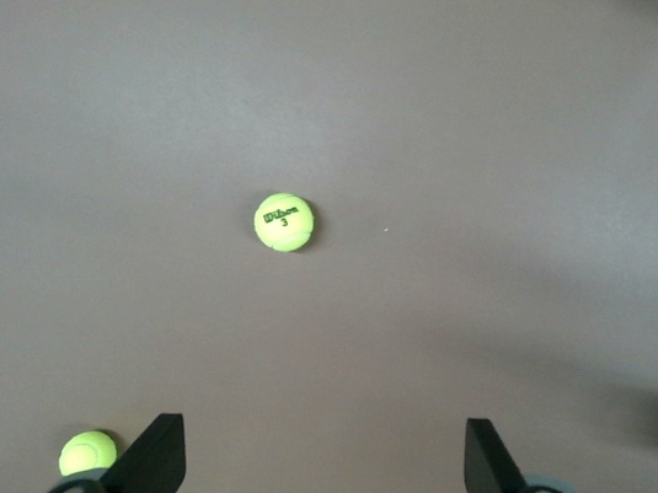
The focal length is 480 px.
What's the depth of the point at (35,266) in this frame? 0.660 meters
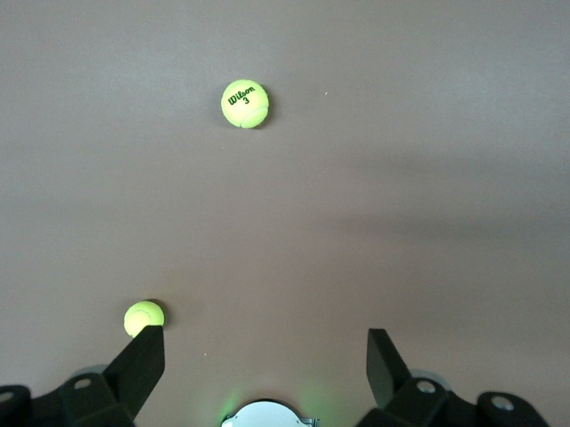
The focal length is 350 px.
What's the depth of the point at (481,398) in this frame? 0.097 meters
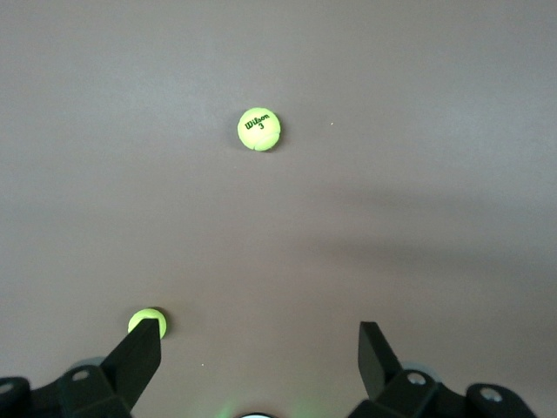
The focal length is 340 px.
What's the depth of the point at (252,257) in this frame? 0.632 meters
